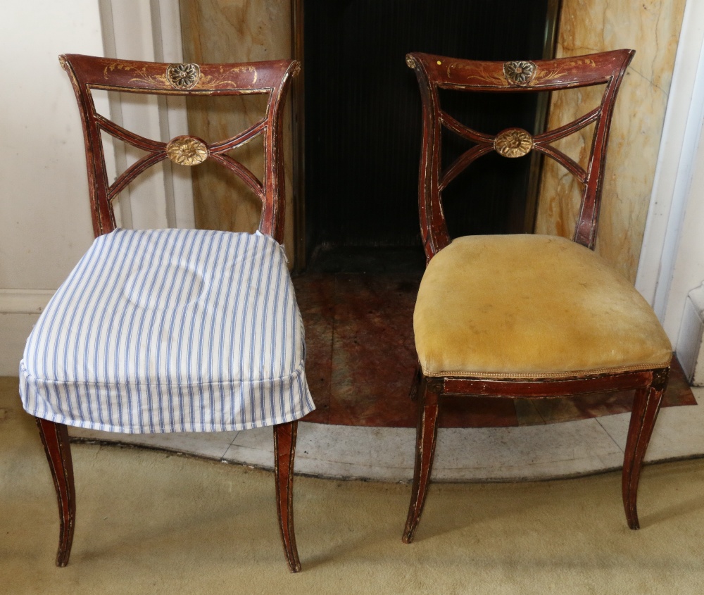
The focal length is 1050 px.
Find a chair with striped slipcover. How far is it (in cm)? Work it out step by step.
Location: (171, 298)
Edges: (62, 565), (192, 65)
Span in the image = sqrt((192 - 62)**2 + (565 - 65)**2) = 517 px
Physical span ~ 89.0 cm
Distance = focal length * physical span / span in the image = 1050 * 89.0 / 517 = 180.8 cm
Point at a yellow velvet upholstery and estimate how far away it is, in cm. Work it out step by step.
Location: (531, 312)
Edges: (417, 300), (662, 329)
Span in the image = sqrt((662 - 417)**2 + (329 - 300)**2) = 247 px
Physical span ~ 44.0 cm
Distance = focal length * physical span / span in the image = 1050 * 44.0 / 247 = 187.0 cm
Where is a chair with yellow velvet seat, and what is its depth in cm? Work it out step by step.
Location: (526, 278)
Edges: (502, 63), (632, 528)
Span in the image = sqrt((632 - 502)**2 + (528 - 63)**2) = 483 px
Physical span ~ 88.8 cm
Distance = focal length * physical span / span in the image = 1050 * 88.8 / 483 = 193.0 cm
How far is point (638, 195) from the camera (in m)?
2.63
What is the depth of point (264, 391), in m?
1.75
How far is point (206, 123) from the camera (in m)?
2.79
